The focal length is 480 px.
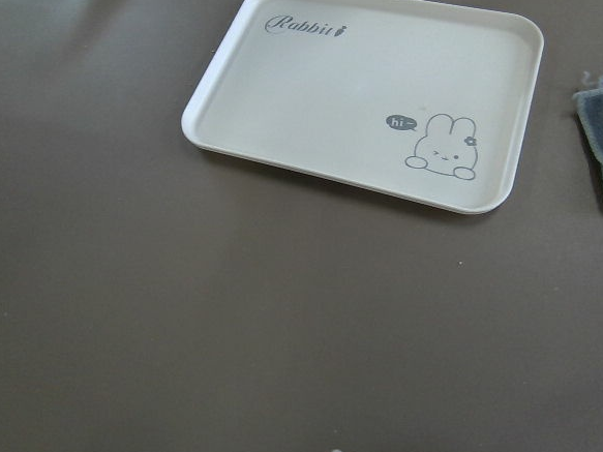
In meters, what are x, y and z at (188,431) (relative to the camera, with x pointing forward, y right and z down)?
(0.355, -0.083, 0.152)

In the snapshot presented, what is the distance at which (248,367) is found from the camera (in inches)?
14.49

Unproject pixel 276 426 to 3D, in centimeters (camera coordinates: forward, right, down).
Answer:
(34.7, -1.8, 14.6)

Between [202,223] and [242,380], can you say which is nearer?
[242,380]

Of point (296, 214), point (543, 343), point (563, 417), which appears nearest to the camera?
point (563, 417)

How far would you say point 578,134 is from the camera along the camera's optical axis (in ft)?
1.338

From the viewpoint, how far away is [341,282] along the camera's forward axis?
0.385 metres

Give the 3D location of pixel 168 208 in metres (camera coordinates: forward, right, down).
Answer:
(0.441, -0.122, -0.016)

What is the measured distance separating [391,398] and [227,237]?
0.189m

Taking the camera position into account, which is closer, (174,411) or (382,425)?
(382,425)

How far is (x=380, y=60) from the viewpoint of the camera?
1.557 ft

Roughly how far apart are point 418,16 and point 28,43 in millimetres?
450

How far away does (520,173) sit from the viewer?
0.401m

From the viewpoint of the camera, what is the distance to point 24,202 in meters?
0.470

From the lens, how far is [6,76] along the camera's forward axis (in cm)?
55.1

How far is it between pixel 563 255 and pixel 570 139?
11.0cm

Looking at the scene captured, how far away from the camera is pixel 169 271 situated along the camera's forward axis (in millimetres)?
414

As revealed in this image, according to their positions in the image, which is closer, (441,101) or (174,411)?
(174,411)

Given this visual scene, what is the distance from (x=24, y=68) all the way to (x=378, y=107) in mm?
408

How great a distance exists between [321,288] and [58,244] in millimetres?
248

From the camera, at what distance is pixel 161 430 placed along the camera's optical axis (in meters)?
0.358

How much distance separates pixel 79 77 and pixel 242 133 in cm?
21.5

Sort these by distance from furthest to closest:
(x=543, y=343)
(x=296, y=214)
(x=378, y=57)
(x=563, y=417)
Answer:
(x=378, y=57), (x=296, y=214), (x=543, y=343), (x=563, y=417)
